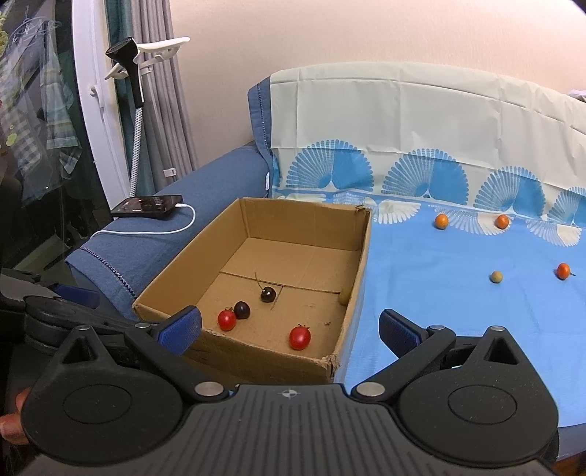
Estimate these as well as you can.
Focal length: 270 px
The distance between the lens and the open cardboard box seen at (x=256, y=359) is 10.9 in.
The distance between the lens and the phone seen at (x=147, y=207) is 19.4 in.
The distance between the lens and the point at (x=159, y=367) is 2.5 in.
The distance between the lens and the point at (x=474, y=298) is 17.0 in.
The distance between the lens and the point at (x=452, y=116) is 24.4 in.
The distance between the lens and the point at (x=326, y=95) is 28.4 in.
